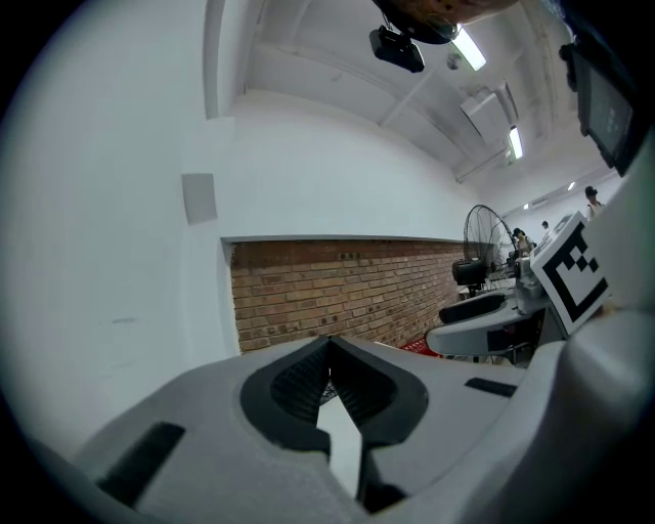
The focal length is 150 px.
### What's nearer the camera in this picture, the spot at pixel (x=452, y=318) or the spot at pixel (x=232, y=271)? Use a full sentence.
Between the spot at pixel (x=452, y=318) and the spot at pixel (x=232, y=271), the one closer to the camera is the spot at pixel (x=452, y=318).

### More than 3000 millimetres between the camera and the spot at pixel (x=415, y=150)? (Y/N)
N.

### I'd like the distance from the camera to the spot at pixel (x=373, y=263). Use millimeters. A rough figure will do. Use a full sentence.
In camera coordinates, the spot at pixel (x=373, y=263) has a depth of 1191 millimetres.

### distance from the spot at pixel (x=415, y=150) to the spot at pixel (x=452, y=318) (millimeters)? A rough figure will do. Use a full sentence.
The straight-line distance between the spot at pixel (x=415, y=150) and the spot at pixel (x=452, y=318) is 2769 millimetres.

### Give me the depth of the spot at pixel (x=207, y=331). Use millimeters. A rough figure will do. Use a full sentence.
Looking through the camera, the spot at pixel (x=207, y=331) is about 517 millimetres away.

### Estimate how far from the lens the spot at pixel (x=340, y=324) is. Use millimeters. A rough figure will do. Use a full sentence.
The camera is separated from the spot at pixel (x=340, y=324) by 965 millimetres.

